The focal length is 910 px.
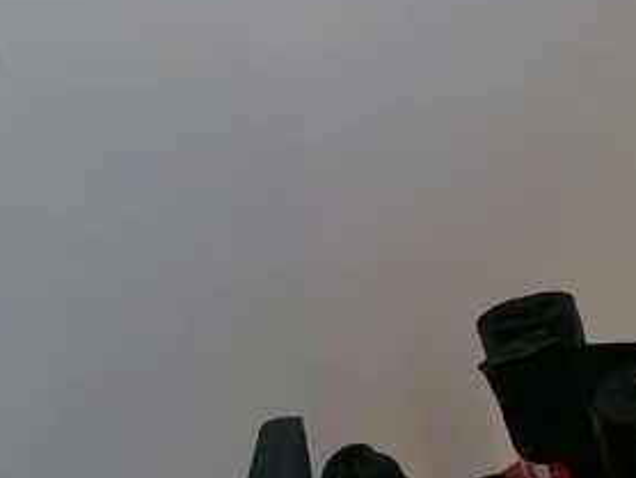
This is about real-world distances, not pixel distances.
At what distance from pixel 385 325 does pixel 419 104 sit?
130 millimetres

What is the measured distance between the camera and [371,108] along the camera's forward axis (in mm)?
508

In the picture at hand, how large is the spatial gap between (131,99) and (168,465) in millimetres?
192

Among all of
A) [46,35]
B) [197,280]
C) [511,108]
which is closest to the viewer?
[46,35]

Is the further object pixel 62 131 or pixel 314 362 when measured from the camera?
pixel 314 362

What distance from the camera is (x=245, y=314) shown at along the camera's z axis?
1.654 feet

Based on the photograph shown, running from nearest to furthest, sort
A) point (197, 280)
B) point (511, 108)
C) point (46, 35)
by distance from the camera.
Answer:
point (46, 35), point (197, 280), point (511, 108)

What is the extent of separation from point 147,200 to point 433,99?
0.169m

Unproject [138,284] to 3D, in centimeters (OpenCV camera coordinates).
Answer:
(-9.0, 2.2, 48.5)

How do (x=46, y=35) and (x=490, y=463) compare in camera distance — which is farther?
(x=490, y=463)

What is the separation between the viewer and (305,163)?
50.2 centimetres

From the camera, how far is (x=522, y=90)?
0.535 meters

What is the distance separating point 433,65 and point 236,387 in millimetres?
210

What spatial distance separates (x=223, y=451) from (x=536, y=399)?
190 millimetres

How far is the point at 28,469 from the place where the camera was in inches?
18.94

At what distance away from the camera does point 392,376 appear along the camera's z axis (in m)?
0.538

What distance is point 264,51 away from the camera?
48.5 centimetres

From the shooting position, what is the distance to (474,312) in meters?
0.549

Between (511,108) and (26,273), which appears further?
(511,108)

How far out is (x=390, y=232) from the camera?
1.717ft

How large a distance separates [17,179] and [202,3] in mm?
126

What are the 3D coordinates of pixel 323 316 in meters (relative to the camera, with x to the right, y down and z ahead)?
(0.005, 0.043, 0.519)

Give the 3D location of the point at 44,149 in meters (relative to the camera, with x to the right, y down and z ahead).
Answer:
(-0.132, -0.045, 0.461)
